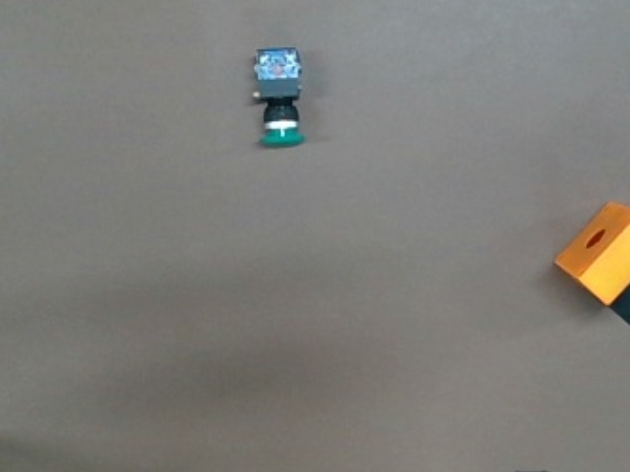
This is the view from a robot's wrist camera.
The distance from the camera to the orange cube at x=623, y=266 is 22.1 inches.
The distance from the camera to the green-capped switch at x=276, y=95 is 23.8 inches.
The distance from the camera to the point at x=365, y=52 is 24.3 inches.
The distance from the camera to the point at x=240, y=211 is 25.4 inches.
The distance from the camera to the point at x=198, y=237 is 25.7 inches.
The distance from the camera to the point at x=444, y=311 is 25.6 inches.
